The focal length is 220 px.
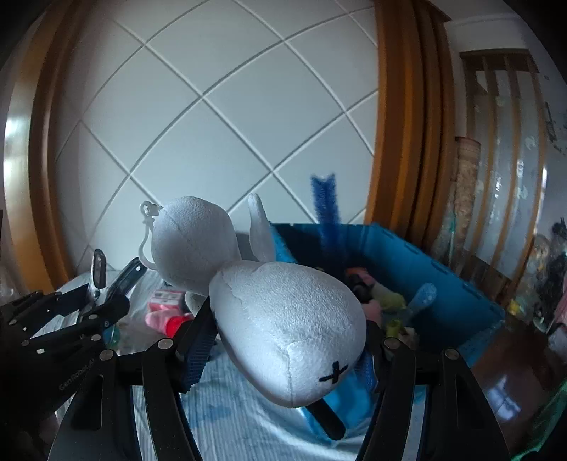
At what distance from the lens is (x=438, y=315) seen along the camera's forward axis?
1.411ft

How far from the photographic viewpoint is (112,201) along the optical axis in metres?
0.729

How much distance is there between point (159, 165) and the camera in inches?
28.85

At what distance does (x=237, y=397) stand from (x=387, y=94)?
3.827 feet

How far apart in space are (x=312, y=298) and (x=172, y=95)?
0.919 metres

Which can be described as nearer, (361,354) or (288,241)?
(361,354)

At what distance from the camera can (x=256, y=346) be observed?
70mm

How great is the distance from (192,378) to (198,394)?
0.482 meters

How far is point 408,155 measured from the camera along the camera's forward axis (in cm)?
77.5

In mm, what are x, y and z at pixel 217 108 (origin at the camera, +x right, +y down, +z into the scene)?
(-242, -510, 702)

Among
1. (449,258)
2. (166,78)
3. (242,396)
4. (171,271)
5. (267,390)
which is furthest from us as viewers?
(449,258)

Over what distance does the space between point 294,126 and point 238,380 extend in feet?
2.916

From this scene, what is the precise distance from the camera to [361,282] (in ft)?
1.874

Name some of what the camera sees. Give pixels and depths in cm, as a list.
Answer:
- white plush toy (284, 319): 7.1 cm
- crate (425, 259): 49.9 cm
- blue bristly brush (324, 202): 55.1 cm

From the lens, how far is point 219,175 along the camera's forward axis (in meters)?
0.809

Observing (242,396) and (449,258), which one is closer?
(242,396)

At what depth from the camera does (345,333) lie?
0.229ft

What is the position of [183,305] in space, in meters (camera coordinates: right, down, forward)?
(-0.320, 0.211, 0.650)
